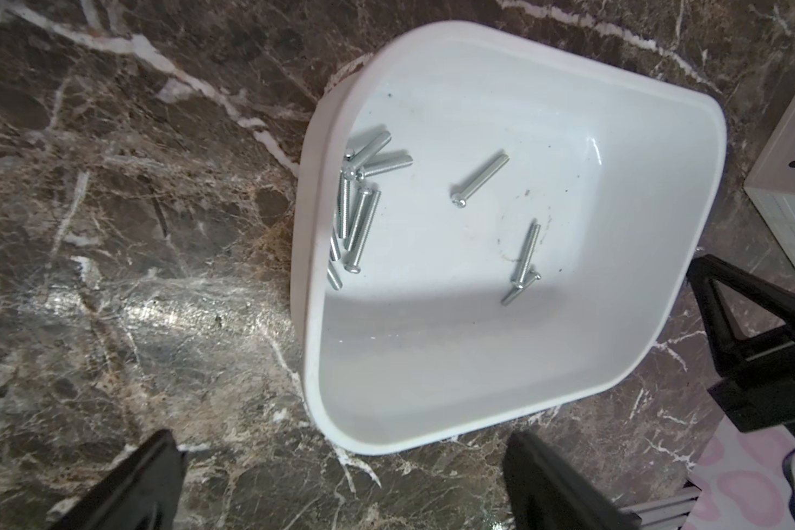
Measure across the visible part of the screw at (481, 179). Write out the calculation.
Physical span ≈ 4.6 cm
Edge pixels: (454, 204), (508, 156)
Apparent span = sqrt((508 - 454)^2 + (204 - 156)^2) = 72 px
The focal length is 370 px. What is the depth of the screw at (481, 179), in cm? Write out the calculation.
Distance = focal length * physical span / apparent span = 370 * 4.6 / 72 = 23.6 cm
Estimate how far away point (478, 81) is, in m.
0.195
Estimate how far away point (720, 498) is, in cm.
58.9
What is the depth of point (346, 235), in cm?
19.5
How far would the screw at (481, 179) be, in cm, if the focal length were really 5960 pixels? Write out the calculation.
Distance = focal length * physical span / apparent span = 5960 * 4.6 / 72 = 380.8 cm
